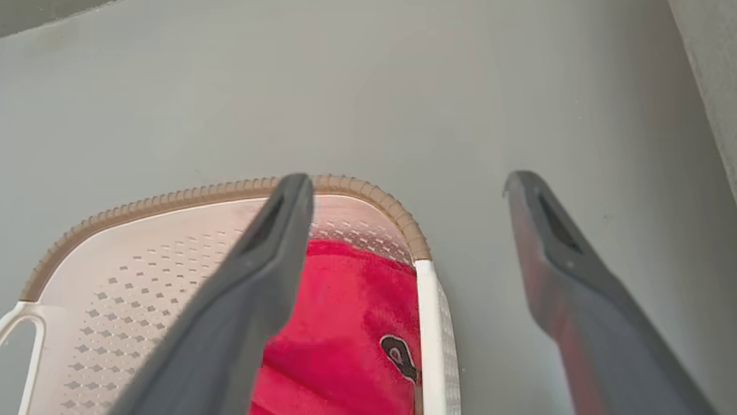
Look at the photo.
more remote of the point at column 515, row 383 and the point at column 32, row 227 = The point at column 32, row 227.
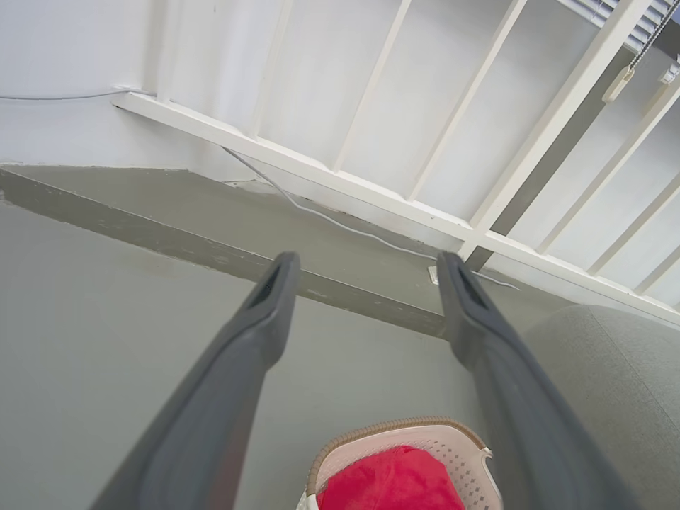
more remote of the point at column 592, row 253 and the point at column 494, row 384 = The point at column 592, row 253.
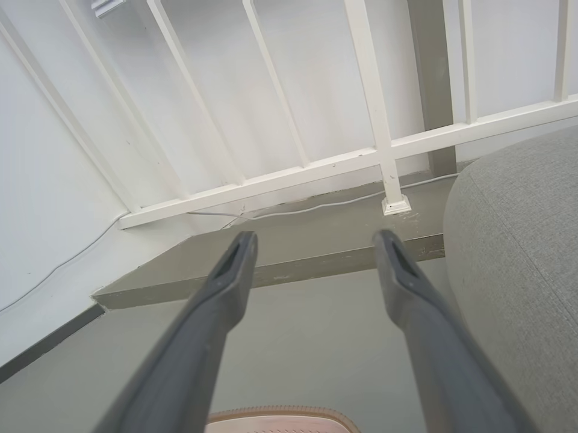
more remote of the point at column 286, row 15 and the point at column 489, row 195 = The point at column 286, row 15.
